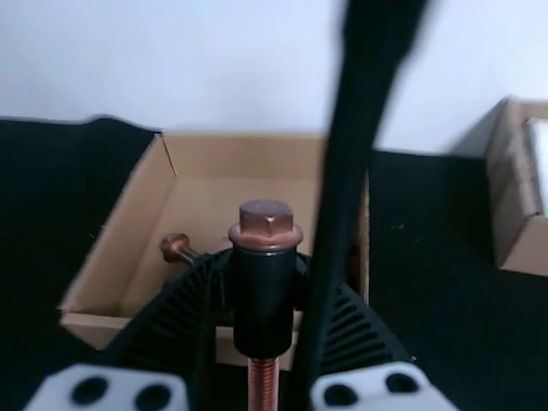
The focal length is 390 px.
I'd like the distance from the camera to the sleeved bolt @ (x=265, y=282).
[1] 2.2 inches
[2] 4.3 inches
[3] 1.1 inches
[2] 4.3 inches
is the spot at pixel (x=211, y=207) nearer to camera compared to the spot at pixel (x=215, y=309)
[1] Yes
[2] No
[2] No
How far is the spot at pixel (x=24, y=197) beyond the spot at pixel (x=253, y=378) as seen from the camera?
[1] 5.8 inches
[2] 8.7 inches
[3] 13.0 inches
[2] 8.7 inches
